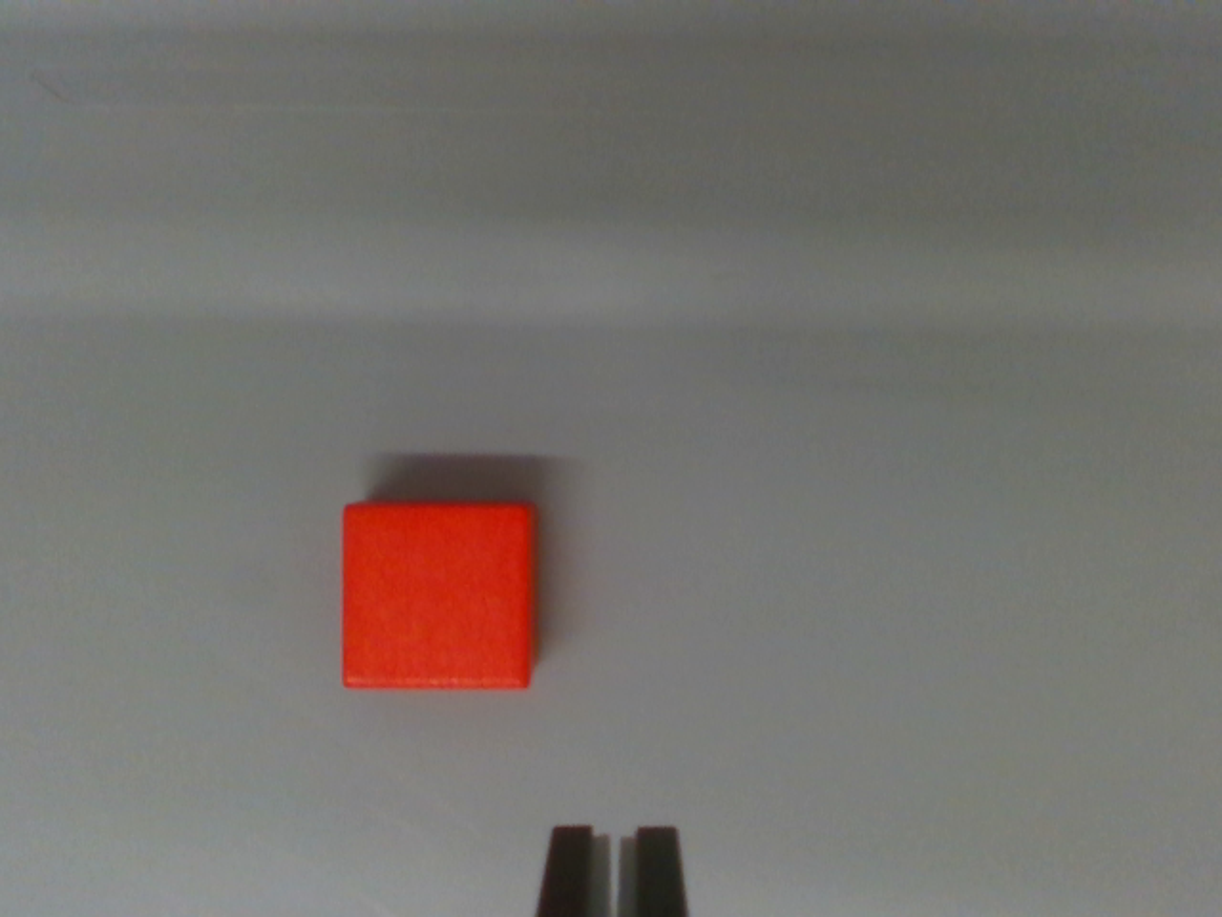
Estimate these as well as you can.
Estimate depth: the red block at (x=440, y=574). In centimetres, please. 28.2 cm
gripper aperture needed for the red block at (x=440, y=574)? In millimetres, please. 45 mm
